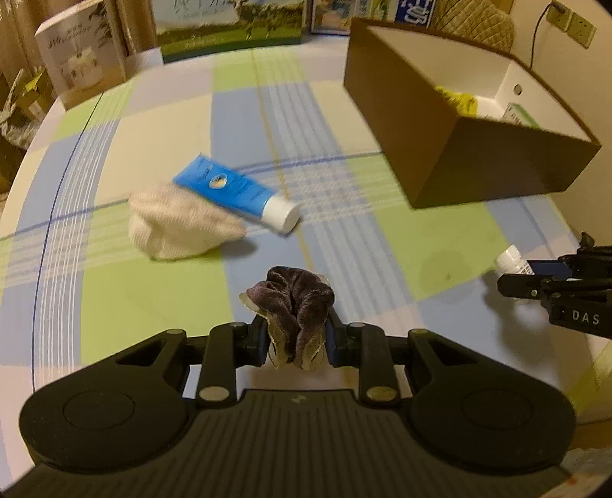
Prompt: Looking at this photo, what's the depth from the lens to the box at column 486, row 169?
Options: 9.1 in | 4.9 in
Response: 9.1 in

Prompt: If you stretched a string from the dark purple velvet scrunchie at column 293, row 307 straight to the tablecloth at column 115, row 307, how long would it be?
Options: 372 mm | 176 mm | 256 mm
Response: 176 mm

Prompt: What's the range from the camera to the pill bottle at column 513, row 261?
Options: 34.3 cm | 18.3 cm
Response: 18.3 cm

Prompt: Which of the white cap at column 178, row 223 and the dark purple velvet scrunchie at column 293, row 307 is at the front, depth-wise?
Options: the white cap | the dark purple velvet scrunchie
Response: the dark purple velvet scrunchie

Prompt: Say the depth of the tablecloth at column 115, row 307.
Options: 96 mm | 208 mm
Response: 208 mm

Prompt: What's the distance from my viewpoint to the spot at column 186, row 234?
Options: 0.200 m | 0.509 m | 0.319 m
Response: 0.200 m

